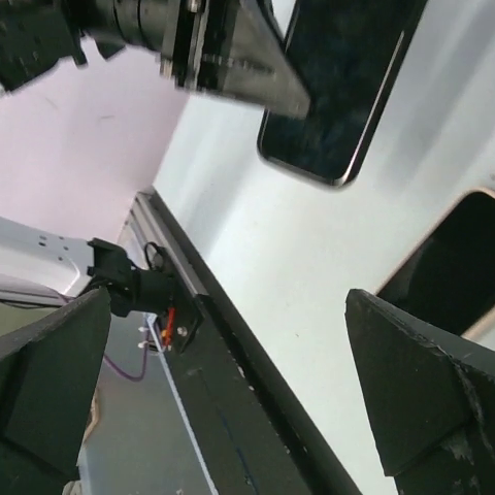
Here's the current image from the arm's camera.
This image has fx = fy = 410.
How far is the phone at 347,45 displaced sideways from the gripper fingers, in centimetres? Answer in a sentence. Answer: Laterally, the phone at 347,45 lies away from the gripper tips by 7.1 cm right.
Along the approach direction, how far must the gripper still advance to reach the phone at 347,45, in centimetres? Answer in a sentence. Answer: In the pointing direction, the distance still to close between the jaws and the phone at 347,45 is 16.7 cm.
